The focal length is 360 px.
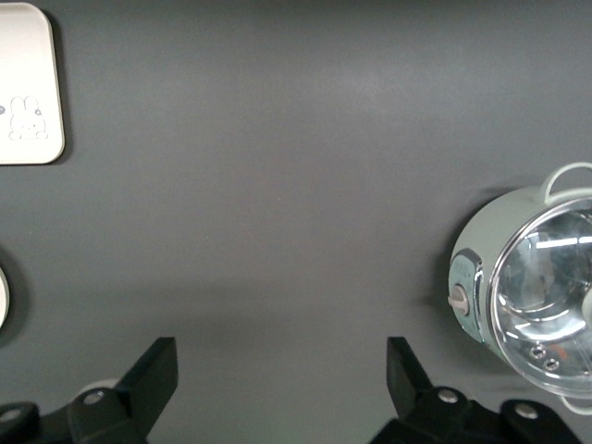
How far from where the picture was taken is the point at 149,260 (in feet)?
1.823

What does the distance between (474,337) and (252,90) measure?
0.453m

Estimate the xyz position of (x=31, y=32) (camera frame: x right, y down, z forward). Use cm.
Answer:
(-38.1, -27.2, 50.7)

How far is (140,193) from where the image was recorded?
0.541 metres

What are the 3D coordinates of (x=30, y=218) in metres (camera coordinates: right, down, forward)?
(-0.417, -0.007, 0.553)

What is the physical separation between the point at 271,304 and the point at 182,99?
0.335m

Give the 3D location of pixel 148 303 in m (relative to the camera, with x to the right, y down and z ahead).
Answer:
(-0.238, 0.128, 0.566)

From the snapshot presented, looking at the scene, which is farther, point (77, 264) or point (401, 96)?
point (77, 264)

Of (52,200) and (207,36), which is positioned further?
(52,200)

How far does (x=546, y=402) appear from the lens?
566mm

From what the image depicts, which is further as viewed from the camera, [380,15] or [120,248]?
[120,248]

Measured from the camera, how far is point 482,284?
1.388ft

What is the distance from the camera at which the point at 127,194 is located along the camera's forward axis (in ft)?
1.779

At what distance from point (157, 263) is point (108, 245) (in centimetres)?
8.1

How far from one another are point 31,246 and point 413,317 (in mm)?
610

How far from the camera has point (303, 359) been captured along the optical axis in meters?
0.570

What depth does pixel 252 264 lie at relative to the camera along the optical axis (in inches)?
21.66

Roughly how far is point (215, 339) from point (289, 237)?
0.206 metres

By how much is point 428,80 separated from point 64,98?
20.91 inches

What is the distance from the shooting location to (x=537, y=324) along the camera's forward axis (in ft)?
1.663

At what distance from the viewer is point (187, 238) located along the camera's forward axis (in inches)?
21.58
